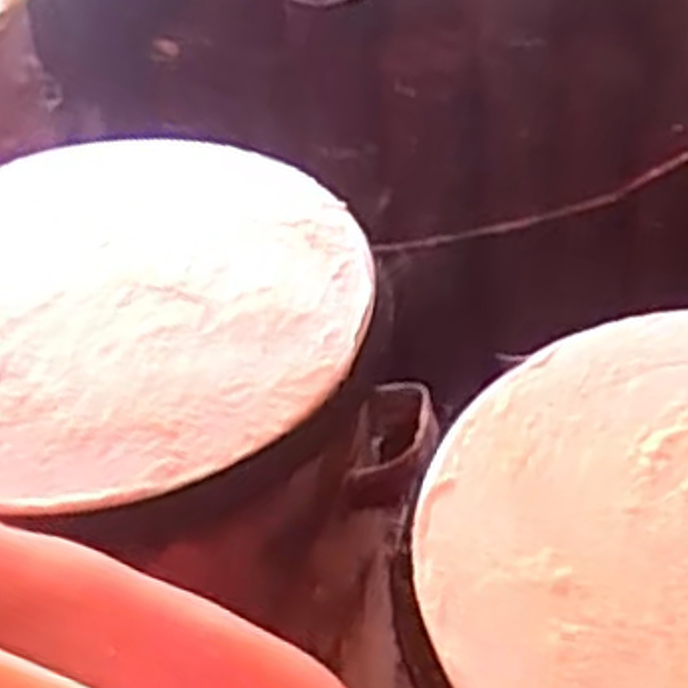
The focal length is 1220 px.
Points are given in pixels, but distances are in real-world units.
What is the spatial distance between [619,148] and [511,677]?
2.878 ft

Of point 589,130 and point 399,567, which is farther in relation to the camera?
point 589,130

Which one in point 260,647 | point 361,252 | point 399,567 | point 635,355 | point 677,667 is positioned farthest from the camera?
point 361,252

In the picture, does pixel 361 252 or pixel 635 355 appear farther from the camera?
pixel 361 252

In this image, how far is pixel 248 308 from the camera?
2.601 ft

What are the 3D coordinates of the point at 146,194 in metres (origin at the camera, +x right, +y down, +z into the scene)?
(-0.142, -0.106, 0.893)

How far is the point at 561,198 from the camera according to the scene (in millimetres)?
1354

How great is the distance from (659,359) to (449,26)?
70.3cm

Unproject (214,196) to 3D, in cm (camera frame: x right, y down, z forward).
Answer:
(-9.3, -10.4, 88.9)

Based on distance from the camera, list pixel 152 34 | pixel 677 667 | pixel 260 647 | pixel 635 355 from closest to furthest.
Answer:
pixel 260 647, pixel 677 667, pixel 635 355, pixel 152 34

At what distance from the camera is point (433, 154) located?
1.391 meters

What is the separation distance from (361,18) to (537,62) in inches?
7.59

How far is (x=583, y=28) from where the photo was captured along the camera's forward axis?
139.7 cm

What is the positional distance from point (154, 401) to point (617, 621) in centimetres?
30.7

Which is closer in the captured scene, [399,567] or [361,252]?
[399,567]

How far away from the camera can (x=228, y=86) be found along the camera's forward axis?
4.889ft

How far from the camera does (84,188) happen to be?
2.942 ft

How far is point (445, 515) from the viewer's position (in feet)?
2.119

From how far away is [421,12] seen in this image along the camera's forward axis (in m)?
1.347

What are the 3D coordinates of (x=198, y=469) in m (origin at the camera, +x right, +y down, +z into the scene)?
(-0.085, 0.073, 0.707)

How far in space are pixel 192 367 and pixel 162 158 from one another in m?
0.237

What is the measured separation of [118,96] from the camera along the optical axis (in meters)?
1.533

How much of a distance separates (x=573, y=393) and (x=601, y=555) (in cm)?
12.2
